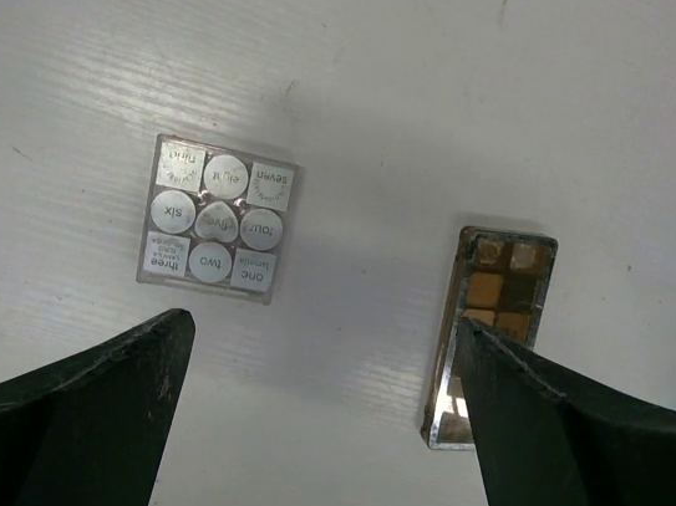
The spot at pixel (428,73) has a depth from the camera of 23.8 cm.
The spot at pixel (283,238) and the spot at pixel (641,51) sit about 20.7 cm from each other.
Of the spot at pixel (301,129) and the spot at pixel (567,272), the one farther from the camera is the spot at pixel (567,272).
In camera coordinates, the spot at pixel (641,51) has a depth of 25.1 cm.
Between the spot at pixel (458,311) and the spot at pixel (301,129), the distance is 12.4 cm.
